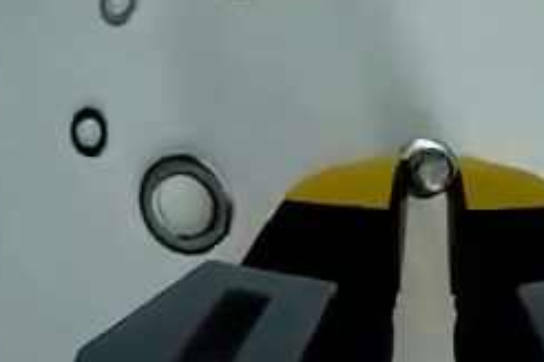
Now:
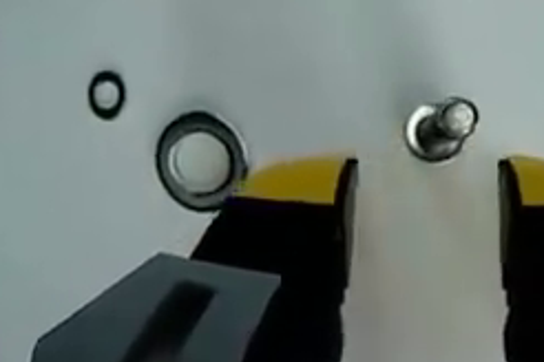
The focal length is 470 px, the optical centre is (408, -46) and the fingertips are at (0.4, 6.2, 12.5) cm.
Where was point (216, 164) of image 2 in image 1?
[199, 208]
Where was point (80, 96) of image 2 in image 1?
[63, 131]
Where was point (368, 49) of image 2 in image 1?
[354, 91]
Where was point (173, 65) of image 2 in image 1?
[156, 104]
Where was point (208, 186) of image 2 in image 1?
[194, 229]
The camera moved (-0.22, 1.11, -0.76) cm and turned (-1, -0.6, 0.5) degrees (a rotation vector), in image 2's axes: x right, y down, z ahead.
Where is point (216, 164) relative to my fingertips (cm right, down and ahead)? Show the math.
In image 1: (199, 208)
Lens distortion: too large to triangulate
Depth ≈ 13.7 cm
Right of the camera ≈ -6.5 cm
Down from the camera ≈ 7.1 cm
Offset = (right, down, depth) - fingertips = (-6.5, 7.1, 13.7) - (0.4, 6.2, 12.5) = (-6.9, 0.9, 1.2) cm
Would closing now pinch that exact spot? no
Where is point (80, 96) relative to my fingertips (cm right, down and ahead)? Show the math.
In image 1: (63, 131)
Lens distortion: too large to triangulate
Depth ≈ 14.3 cm
Right of the camera ≈ -12.7 cm
Down from the camera ≈ 5.5 cm
Offset = (right, down, depth) - fingertips = (-12.7, 5.5, 14.3) - (0.4, 6.2, 12.5) = (-13.1, -0.7, 1.8) cm
Would closing now pinch that exact spot? no
